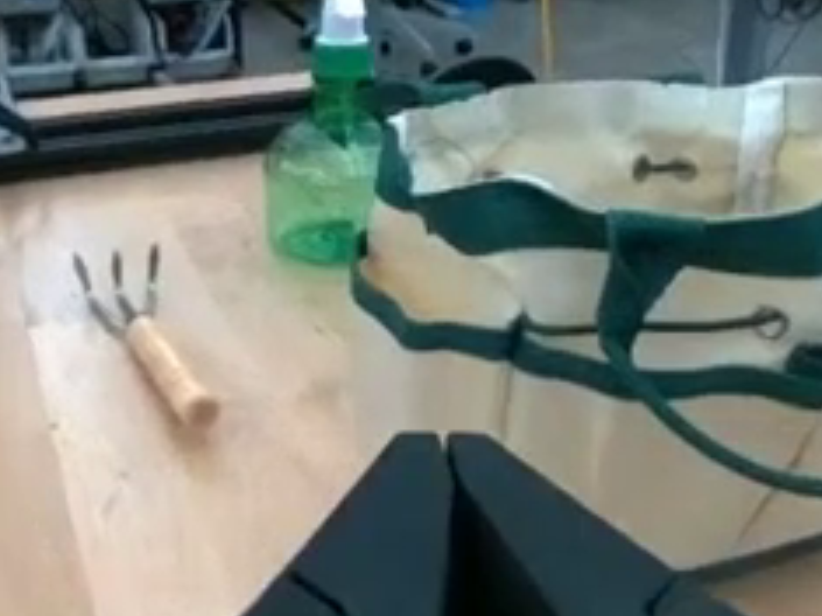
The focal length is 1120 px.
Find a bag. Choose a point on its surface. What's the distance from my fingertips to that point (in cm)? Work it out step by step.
Where the fingertips would meet: pixel (432, 468), depth ≈ 10.9 cm
Bag: pixel (687, 271), depth ≈ 28.7 cm
Ahead = object depth - fingertip depth = 28.7 - 10.9 = 17.8 cm
Right of the fingertips ≈ 8.3 cm
Down from the fingertips ≈ -2.0 cm
Straight-line distance = sqrt(ahead^2 + right^2 + down^2) = sqrt(17.8^2 + 8.3^2 + (-2.0)^2) = 19.7 cm
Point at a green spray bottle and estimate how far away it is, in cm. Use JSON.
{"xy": [323, 159], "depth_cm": 59.2}
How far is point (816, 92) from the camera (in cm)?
35.6
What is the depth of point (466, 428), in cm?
33.1
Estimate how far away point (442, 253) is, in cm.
32.5
